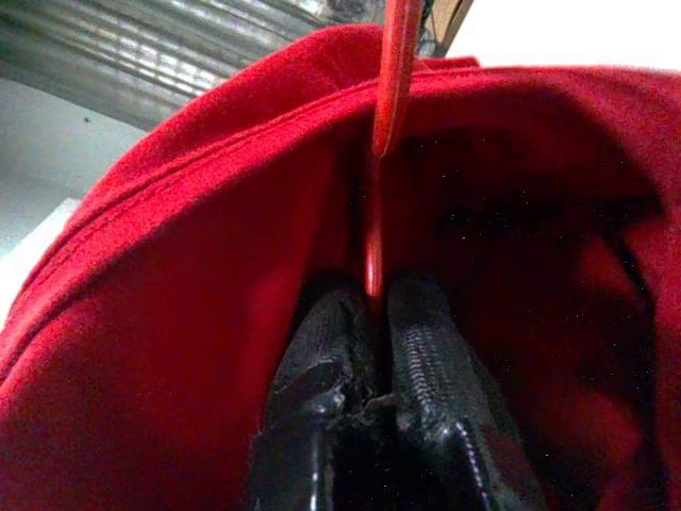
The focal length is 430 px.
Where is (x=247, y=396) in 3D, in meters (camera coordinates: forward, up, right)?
(0.081, -0.027, -0.017)

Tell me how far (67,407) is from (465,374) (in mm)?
61

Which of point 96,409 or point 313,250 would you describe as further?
point 313,250

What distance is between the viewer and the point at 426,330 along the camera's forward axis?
0.068 metres

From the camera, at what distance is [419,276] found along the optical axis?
0.282ft

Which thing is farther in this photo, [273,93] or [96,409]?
[273,93]

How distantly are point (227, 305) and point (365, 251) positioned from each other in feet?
0.098

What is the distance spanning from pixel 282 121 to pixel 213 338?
0.042 m

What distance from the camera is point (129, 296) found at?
0.070 m

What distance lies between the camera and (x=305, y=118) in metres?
0.081

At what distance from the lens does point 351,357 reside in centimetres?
6.4

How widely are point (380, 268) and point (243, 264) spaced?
0.090 ft

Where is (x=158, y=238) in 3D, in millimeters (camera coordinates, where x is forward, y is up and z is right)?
(70, 2, -29)

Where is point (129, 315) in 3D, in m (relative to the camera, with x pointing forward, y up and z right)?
(0.070, -0.010, -0.034)

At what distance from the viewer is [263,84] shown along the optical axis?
9.4cm

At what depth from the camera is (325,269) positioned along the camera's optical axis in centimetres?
9.0

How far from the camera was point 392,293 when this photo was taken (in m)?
0.083

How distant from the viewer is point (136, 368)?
72 millimetres

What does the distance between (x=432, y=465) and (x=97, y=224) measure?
6.4 centimetres

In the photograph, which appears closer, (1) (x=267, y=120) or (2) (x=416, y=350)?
(2) (x=416, y=350)
